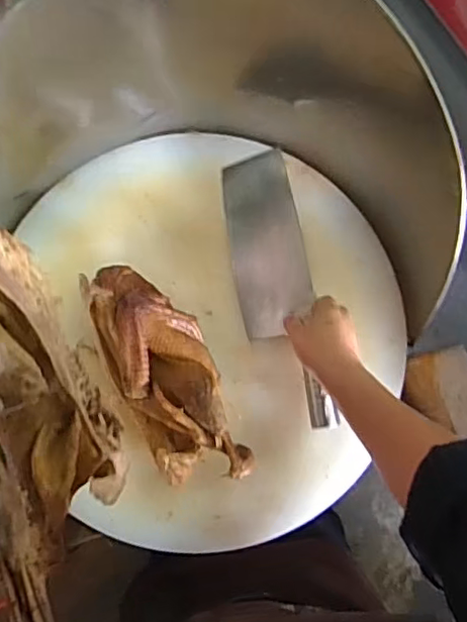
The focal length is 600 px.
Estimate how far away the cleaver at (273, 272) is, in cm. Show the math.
Opposite edges: (258, 154), (313, 429)
Real size ≈ 32.4 cm
Size in the image = √((313 − 258)² + (429 − 154)²) = 280 px
Distance = focal length × real size ÷ size in the image = 600 × 32.4 ÷ 280 = 69.4 cm
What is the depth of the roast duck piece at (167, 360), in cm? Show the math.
Opposite edges: (101, 268), (188, 473)
Real size ≈ 23.9 cm
Size in the image = √((188 − 101)² + (473 − 268)²) = 223 px
Distance = focal length × real size ÷ size in the image = 600 × 23.9 ÷ 223 = 64.3 cm
